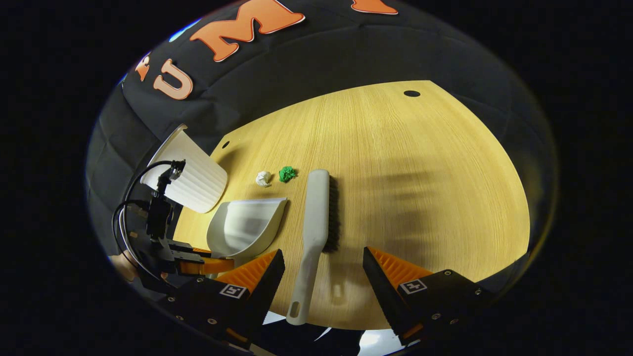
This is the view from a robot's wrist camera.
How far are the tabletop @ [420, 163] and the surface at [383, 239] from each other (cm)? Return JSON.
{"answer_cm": 15.9}
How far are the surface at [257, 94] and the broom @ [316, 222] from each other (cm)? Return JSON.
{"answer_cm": 66.5}
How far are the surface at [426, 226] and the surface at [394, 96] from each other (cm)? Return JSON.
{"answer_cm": 41.8}
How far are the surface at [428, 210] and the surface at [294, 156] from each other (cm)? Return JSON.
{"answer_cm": 31.8}
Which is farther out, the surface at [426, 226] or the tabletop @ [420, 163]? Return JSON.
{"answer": "tabletop @ [420, 163]"}
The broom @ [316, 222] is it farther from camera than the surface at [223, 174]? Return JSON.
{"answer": false}
